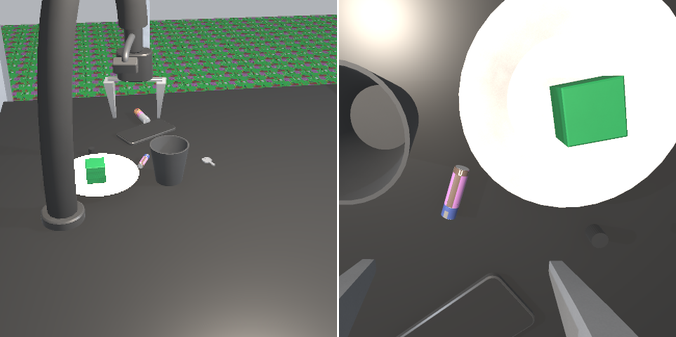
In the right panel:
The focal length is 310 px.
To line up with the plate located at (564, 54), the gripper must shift right.
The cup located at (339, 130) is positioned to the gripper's left.
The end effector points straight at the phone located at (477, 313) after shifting 0.007 m right and 0.133 m down.
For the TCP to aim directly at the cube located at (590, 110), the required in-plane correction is 0.089 m right and 0.080 m up.
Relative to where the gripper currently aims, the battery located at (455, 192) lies 0.013 m left and 0.004 m up.
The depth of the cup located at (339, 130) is 0.258 m.
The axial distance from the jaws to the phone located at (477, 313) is 0.122 m.
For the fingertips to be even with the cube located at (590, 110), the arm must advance 0.075 m.
